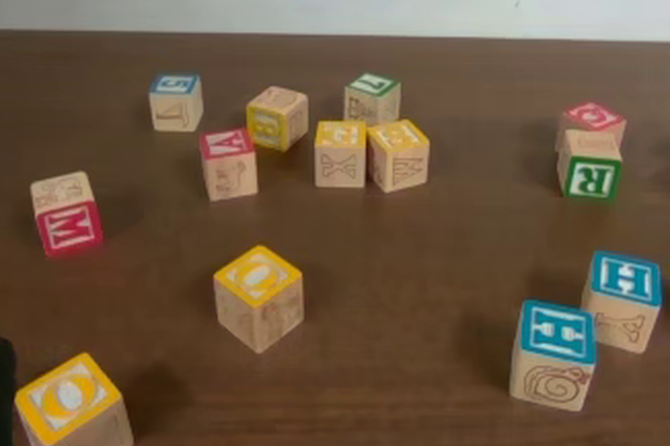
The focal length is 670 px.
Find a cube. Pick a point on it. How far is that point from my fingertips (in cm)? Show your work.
Where the fingertips would meet: pixel (334, 360), depth ≈ 9.5 cm
Cube: pixel (553, 360), depth ≈ 26.9 cm
Forward = object depth - fingertip depth = 26.9 - 9.5 = 17.4 cm
Right of the fingertips ≈ 8.7 cm
Down from the fingertips ≈ 6.2 cm
Distance = √(forward² + right² + down²) = √(17.4² + 8.7² + 6.2²) = 20.4 cm
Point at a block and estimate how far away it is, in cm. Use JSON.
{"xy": [68, 403], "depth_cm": 24.8}
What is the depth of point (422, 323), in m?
0.324
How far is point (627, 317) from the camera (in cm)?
30.0
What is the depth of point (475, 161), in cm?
44.6
